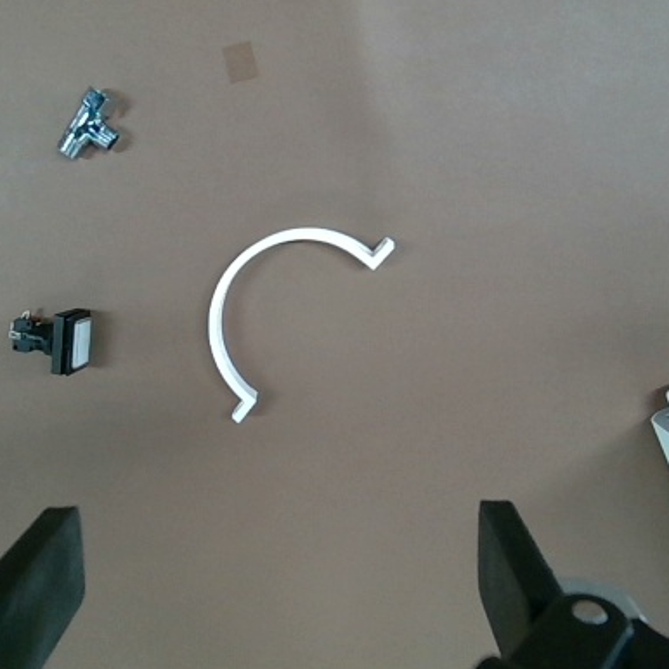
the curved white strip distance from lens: 0.563 m
